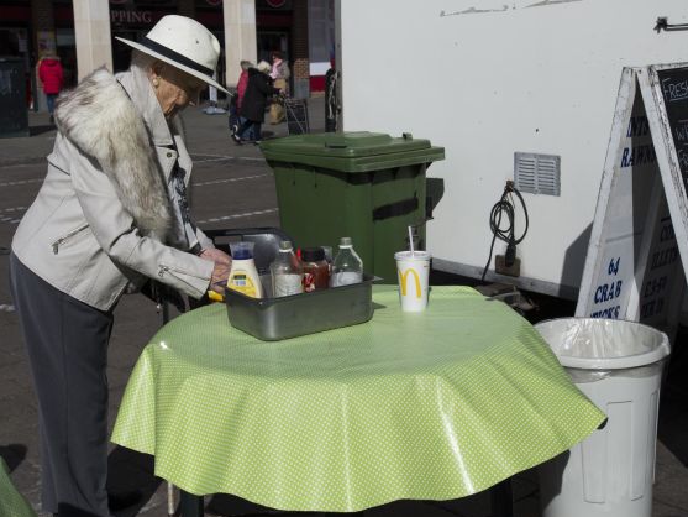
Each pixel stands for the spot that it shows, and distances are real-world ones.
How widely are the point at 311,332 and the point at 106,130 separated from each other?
2.99 feet

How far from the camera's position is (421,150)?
5820mm

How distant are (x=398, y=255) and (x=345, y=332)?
1.34 ft

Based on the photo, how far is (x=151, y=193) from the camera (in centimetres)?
326

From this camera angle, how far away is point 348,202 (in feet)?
19.2

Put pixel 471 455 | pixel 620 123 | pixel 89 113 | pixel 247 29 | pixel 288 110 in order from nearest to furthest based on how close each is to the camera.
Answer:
pixel 471 455 → pixel 89 113 → pixel 620 123 → pixel 288 110 → pixel 247 29

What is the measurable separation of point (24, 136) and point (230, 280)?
1853 centimetres

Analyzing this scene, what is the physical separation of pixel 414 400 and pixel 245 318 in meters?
0.67

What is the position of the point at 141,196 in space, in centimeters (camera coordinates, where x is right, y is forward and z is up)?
(-65, 324, 20)

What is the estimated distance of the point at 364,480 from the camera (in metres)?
2.45

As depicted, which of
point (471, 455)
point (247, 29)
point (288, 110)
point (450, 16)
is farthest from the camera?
point (247, 29)

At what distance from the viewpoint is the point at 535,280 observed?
5.48 m

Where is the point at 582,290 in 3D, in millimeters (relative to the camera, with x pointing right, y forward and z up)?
(1003, 4225, -133)

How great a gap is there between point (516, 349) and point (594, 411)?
0.27m

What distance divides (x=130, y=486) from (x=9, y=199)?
9.13 m

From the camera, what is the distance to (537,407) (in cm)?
271

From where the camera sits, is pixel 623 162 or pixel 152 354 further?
pixel 623 162

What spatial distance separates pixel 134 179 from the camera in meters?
3.21

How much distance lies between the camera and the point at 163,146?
3.48 metres

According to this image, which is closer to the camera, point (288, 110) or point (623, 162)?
point (623, 162)

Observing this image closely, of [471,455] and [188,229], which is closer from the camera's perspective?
[471,455]

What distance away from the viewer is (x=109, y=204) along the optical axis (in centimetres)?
323

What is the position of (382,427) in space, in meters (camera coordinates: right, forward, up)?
(0.09, 2.50, -0.42)
